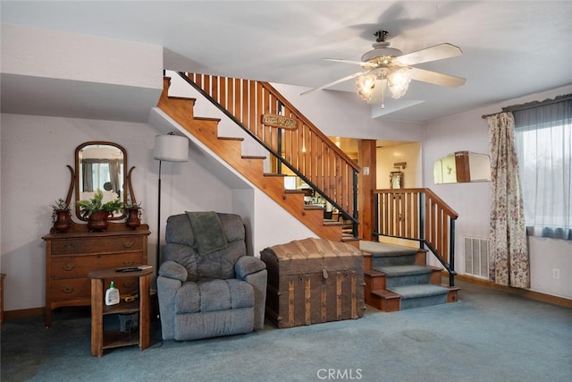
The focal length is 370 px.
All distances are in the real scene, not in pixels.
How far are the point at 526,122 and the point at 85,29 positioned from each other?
4.95 m

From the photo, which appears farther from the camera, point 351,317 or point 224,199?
point 224,199

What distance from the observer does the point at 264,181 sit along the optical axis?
13.3 ft

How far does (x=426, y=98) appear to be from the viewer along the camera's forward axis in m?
4.84

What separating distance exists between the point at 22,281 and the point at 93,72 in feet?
8.45

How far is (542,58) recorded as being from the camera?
11.2 feet

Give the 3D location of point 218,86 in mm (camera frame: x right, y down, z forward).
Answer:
(-761, -1180, 4133)

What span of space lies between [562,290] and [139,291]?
4689 mm

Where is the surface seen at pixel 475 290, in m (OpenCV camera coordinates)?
(2.61, 1.36, 5.03)

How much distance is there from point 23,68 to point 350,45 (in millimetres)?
2563

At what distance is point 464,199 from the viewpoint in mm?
5586

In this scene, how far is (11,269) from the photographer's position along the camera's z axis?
3.95 metres

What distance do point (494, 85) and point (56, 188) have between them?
515 cm

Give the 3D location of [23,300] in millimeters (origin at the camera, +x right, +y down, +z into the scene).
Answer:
(-2845, 1183, 3973)

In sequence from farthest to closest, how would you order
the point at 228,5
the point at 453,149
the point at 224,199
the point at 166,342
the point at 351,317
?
the point at 453,149 → the point at 224,199 → the point at 351,317 → the point at 166,342 → the point at 228,5

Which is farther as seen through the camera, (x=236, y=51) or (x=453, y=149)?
(x=453, y=149)

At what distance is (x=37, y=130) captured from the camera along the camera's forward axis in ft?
13.3

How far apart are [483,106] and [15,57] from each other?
545cm

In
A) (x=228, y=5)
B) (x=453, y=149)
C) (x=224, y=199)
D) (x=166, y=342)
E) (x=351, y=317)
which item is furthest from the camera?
(x=453, y=149)

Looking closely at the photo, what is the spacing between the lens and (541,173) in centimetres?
450

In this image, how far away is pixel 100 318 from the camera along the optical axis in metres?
2.95

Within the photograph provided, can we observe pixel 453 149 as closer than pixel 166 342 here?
No

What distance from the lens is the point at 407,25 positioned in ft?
9.09
